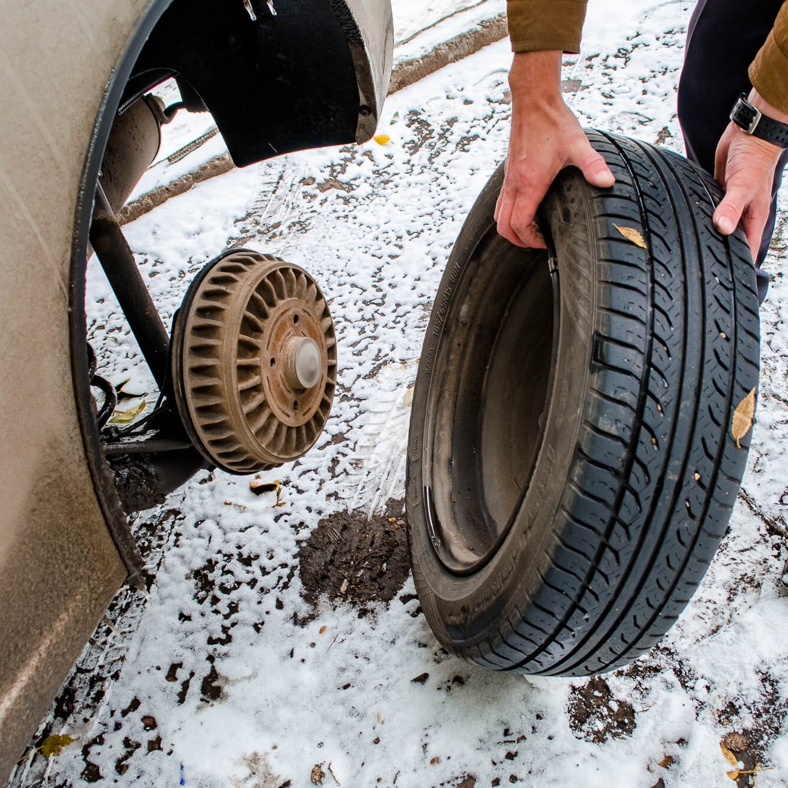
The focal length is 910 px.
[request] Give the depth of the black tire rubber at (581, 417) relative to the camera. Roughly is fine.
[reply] Along the camera's viewing axis, the black tire rubber at (581, 417) is 810 mm out.
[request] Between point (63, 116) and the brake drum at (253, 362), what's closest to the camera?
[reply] Of point (63, 116) and the brake drum at (253, 362), the lower depth value goes to point (63, 116).
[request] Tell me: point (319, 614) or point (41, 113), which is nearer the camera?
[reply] Of point (319, 614) and point (41, 113), the shallower in depth is point (41, 113).
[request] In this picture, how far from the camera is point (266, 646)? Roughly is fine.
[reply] From the lens, point (266, 646) is about 1118 mm away.
